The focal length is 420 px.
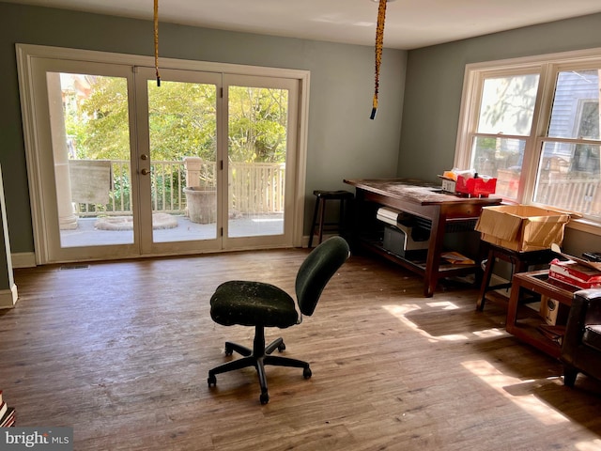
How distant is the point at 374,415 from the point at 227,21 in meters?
3.50

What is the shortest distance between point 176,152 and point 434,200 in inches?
104

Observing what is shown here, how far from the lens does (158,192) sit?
443 cm

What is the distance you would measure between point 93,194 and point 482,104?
399 centimetres

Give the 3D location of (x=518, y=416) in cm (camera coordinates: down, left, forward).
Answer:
(99, -114, 219)

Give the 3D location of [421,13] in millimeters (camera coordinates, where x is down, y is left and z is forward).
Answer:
(-1669, -951, 3316)

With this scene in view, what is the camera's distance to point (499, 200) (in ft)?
12.3

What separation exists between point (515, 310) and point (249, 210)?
2.91 m

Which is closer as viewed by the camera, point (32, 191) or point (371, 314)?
point (371, 314)

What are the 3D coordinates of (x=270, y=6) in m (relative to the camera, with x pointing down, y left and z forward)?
(-1.72, 0.23, 3.29)

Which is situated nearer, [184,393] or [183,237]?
[184,393]

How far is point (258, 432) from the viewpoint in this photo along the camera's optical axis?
201cm

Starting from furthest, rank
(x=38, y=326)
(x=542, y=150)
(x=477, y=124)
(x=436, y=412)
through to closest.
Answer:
(x=477, y=124) → (x=542, y=150) → (x=38, y=326) → (x=436, y=412)

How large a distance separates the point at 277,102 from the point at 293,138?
1.42 feet

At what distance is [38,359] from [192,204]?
2349mm

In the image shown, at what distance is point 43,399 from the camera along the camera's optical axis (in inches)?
85.4

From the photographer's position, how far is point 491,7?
3.06 meters

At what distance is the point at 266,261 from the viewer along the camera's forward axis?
4539 mm

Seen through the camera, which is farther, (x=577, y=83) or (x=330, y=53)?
(x=330, y=53)

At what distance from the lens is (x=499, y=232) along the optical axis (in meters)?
3.23

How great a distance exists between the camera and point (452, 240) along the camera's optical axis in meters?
4.50

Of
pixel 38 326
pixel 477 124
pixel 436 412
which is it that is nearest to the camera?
pixel 436 412

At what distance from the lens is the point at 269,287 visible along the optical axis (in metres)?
2.53
